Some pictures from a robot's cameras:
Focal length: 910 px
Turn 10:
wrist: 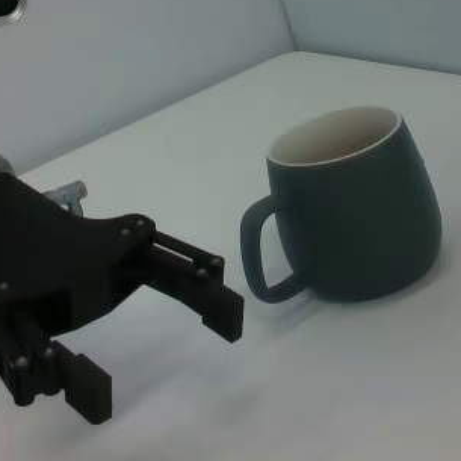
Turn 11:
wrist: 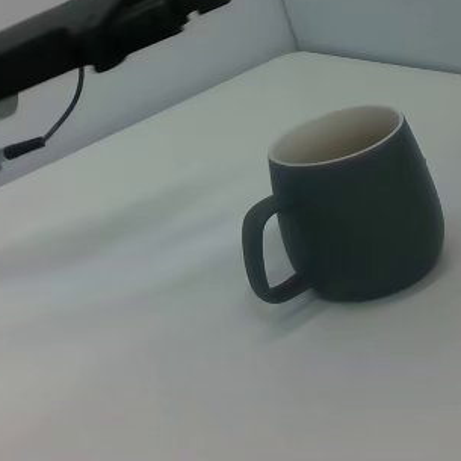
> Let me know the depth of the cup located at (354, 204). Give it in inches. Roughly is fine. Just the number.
19
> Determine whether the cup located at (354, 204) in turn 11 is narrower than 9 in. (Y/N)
Y.
